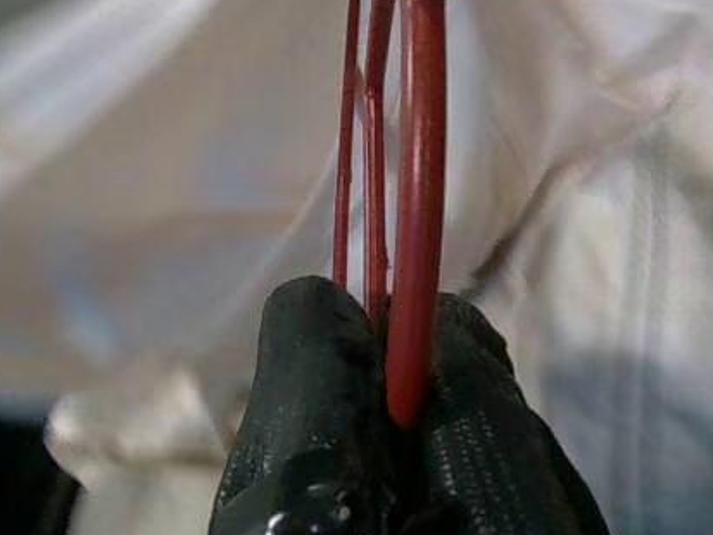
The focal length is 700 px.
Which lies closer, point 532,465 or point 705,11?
point 532,465

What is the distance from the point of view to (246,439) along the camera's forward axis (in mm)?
65

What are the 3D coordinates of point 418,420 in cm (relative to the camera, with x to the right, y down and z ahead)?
(0.6, 1.5, 6.8)

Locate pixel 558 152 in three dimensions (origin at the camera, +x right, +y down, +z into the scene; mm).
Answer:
(82, -47, 290)

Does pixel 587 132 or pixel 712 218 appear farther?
pixel 587 132

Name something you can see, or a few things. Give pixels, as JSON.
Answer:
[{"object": "red wire", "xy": [410, 183]}]

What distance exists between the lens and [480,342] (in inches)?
3.04

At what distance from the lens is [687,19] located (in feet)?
0.896

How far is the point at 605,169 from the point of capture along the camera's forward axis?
0.263 m

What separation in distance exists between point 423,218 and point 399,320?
11 mm

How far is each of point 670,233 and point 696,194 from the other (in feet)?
0.051

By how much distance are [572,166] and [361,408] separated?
0.238 m

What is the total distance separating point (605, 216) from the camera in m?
0.249

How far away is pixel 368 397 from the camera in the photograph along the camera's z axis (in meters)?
0.067

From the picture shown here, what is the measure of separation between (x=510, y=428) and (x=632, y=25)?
0.944ft

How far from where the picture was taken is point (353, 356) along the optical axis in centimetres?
7.0

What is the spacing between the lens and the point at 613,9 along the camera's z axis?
32.5cm

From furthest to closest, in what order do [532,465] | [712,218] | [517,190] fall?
[517,190] → [712,218] → [532,465]
